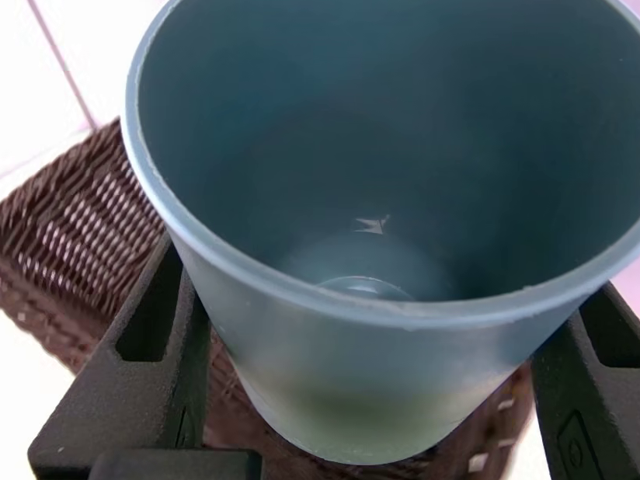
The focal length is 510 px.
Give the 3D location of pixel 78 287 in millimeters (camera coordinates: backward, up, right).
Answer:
(-318, -30, -154)

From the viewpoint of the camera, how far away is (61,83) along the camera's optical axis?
0.524m

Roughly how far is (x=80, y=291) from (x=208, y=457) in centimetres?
29.2

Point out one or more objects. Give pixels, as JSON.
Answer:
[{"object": "blue-teal cup", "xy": [407, 140]}]

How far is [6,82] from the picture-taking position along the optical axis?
19.10 inches

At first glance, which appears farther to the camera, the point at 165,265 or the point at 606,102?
the point at 165,265

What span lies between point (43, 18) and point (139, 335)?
51.1 centimetres

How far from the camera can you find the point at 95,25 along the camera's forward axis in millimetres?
431

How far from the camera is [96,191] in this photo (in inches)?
12.93

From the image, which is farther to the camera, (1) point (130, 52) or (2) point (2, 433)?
(1) point (130, 52)

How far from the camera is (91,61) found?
1.566ft

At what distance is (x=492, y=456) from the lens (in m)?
0.159

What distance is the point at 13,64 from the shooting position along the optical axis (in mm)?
483

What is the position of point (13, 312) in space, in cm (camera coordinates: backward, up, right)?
(-23.1, -3.3, -14.1)

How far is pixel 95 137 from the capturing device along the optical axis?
0.323m

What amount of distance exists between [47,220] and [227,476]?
11.50 inches
